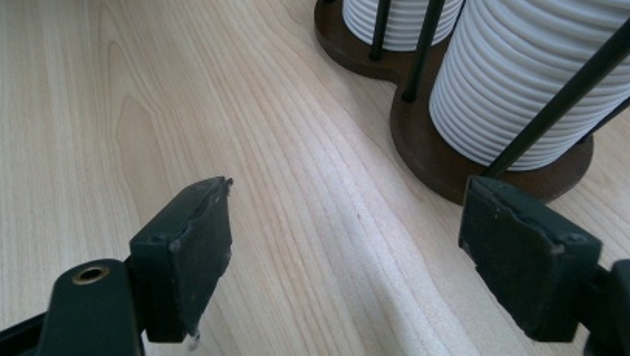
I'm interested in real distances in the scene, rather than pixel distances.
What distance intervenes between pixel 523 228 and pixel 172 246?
7.3 cm

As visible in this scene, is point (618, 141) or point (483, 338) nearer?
point (483, 338)

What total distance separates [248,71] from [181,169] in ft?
0.264

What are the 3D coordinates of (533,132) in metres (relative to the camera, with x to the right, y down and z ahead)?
(0.078, -0.016, 0.119)

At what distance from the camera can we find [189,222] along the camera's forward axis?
0.244ft

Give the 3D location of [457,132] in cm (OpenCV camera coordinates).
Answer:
(7.2, -2.3, 16.8)

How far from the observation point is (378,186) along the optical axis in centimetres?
18.1

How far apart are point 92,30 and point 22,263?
17.6 cm

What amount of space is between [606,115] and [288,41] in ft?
0.612

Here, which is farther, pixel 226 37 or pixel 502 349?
pixel 226 37

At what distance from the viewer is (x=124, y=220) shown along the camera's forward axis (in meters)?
0.178

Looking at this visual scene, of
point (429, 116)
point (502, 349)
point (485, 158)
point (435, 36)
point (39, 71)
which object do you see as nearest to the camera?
point (502, 349)

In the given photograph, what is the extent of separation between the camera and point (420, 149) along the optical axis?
18.0 cm

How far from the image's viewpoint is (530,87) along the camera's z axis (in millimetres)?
125

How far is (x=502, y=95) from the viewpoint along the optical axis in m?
0.135

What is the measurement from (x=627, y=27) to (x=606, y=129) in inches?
5.71

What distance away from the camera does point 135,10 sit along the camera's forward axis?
0.261m

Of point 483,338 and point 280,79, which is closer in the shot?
point 483,338

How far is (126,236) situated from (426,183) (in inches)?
6.26

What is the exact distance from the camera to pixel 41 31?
254 mm

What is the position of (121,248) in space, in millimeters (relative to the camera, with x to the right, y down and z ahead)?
(-98, 36, 171)

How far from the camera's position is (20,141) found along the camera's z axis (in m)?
0.206

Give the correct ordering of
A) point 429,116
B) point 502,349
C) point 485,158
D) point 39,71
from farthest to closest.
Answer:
point 39,71 → point 429,116 → point 485,158 → point 502,349
